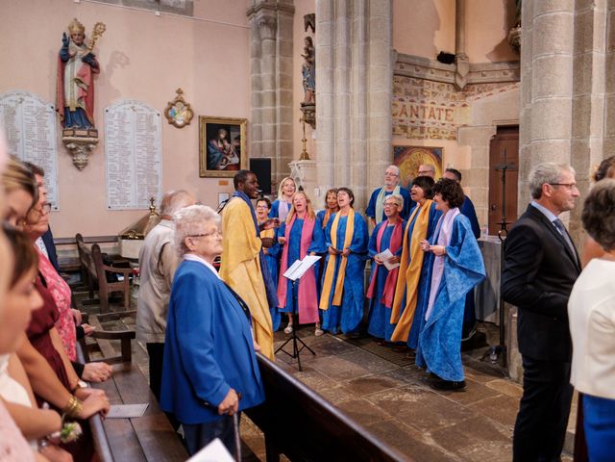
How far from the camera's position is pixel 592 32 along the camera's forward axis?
153 inches

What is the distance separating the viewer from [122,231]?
984 centimetres

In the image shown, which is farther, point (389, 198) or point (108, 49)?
point (108, 49)

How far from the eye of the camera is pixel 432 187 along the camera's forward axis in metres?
4.78

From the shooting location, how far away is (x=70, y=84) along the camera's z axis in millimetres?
9094

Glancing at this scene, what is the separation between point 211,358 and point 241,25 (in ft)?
33.1

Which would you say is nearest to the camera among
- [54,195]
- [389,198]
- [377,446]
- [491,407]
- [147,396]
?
[377,446]

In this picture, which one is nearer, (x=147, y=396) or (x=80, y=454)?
(x=80, y=454)

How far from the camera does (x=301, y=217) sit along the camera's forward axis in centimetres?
612

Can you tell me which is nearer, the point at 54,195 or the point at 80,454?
the point at 80,454

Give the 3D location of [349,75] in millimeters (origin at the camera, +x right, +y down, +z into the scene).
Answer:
(536, -1988, 6672)

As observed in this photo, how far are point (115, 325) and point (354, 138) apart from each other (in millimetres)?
3850

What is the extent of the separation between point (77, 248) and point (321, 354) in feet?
20.1

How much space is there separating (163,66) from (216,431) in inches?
361

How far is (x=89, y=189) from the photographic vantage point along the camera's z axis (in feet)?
31.8

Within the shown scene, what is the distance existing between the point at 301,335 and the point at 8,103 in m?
6.75

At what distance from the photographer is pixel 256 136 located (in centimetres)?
1108

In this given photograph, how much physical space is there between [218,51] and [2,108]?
417cm

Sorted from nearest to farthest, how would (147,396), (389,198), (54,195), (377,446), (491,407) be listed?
(377,446), (147,396), (491,407), (389,198), (54,195)

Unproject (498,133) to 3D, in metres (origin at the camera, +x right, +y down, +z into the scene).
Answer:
(2.94, -1.50, 8.02)

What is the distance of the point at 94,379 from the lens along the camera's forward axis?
2250mm

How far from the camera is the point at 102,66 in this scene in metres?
9.62

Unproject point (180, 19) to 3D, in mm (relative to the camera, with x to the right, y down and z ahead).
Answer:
(-2516, -4168, 10289)
